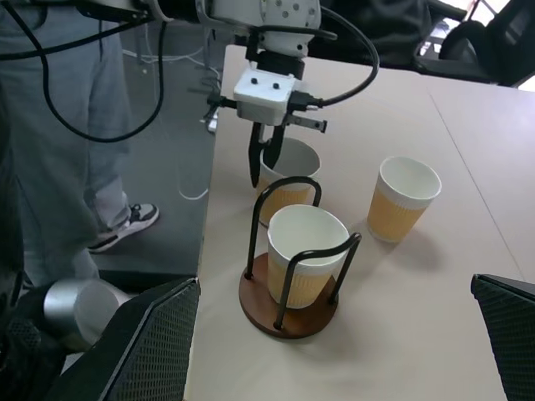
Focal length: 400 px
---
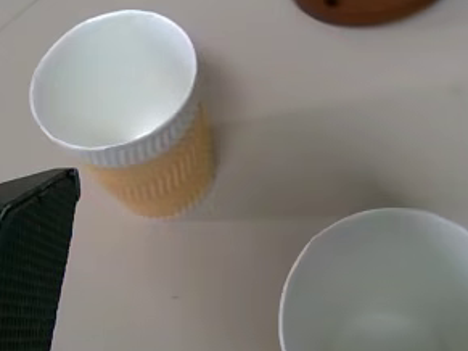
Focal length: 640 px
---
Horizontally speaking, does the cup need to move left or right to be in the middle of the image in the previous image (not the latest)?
left

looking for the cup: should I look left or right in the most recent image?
left

